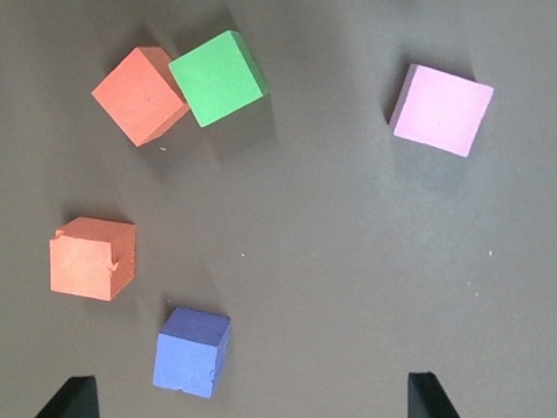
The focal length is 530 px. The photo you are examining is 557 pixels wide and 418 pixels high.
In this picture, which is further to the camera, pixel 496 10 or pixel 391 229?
pixel 391 229

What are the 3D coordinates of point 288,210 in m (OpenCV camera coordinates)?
(0.009, 0.001, 0.514)

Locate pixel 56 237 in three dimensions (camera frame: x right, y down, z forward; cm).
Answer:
(-20.7, 2.6, 49.7)

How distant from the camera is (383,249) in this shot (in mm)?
509

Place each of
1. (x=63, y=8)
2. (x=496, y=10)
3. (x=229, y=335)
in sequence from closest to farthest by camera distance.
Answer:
(x=496, y=10) → (x=63, y=8) → (x=229, y=335)

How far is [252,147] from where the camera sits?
1.650 ft

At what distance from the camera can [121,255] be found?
1.706ft

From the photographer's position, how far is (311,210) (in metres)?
0.510

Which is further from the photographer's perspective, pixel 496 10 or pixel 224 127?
pixel 224 127

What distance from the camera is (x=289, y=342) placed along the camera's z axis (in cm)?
55.1

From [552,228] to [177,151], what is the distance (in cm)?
36.0

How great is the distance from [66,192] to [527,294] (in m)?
0.469

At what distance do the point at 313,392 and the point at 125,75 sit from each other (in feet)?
1.208

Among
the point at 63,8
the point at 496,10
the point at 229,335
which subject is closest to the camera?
the point at 496,10

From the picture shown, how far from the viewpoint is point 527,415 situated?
20.94 inches

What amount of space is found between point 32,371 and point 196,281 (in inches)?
9.24

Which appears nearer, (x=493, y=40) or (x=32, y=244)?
(x=493, y=40)

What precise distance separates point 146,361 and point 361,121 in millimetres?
346

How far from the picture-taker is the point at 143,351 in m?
0.581

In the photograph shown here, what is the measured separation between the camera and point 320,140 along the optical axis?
0.491 meters

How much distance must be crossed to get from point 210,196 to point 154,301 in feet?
0.437

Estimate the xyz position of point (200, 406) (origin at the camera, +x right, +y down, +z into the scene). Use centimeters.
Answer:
(-8.5, 21.7, 58.8)

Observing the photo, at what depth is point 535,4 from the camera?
432 millimetres
